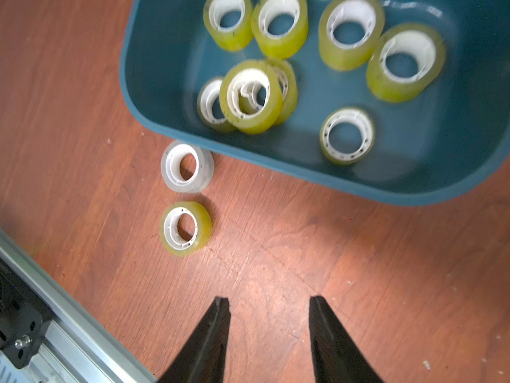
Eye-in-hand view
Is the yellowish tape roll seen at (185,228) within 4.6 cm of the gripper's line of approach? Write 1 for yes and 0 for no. 0
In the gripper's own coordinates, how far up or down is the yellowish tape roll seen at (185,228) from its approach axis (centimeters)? Down 4.1 cm.
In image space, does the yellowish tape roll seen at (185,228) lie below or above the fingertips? Above.
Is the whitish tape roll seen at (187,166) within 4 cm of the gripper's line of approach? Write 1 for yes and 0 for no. 0
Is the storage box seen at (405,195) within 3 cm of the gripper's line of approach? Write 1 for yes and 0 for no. 0
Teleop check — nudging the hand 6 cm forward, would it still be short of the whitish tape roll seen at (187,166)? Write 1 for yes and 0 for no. 1
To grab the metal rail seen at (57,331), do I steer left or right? Left.
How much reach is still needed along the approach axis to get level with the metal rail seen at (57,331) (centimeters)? 8.7 cm.
